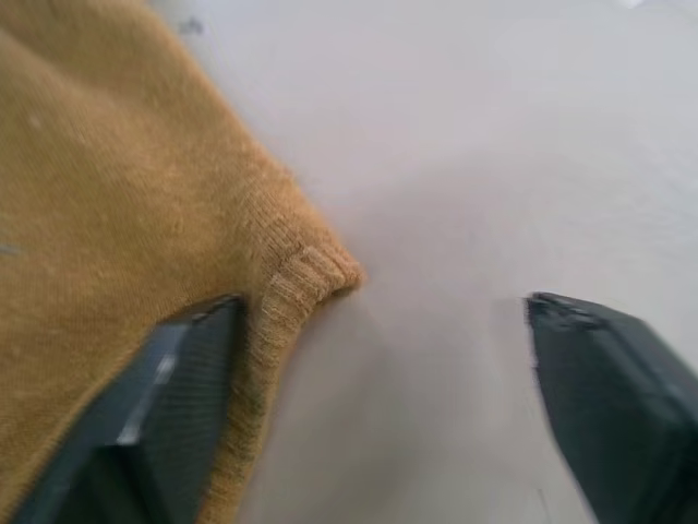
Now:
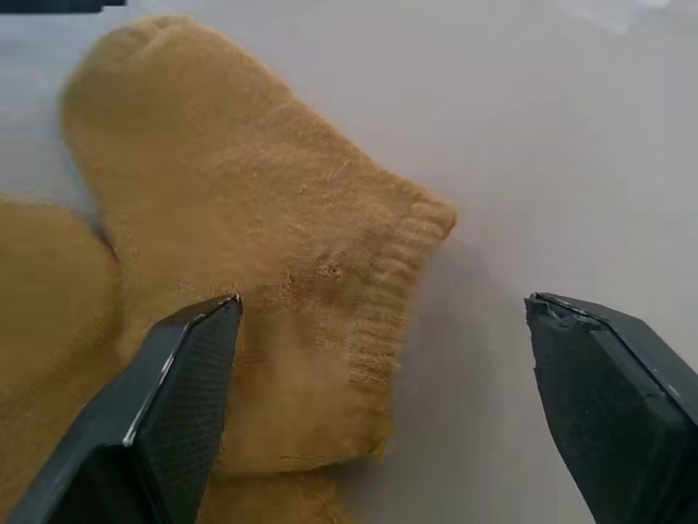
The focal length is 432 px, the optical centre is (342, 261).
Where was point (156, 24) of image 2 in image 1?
out of view
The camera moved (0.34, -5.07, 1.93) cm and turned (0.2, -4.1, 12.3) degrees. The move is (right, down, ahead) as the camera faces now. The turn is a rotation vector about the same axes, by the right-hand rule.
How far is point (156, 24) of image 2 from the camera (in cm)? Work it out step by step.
Match in image 1: out of view, so can't triangulate
Depth ≈ 13.8 cm
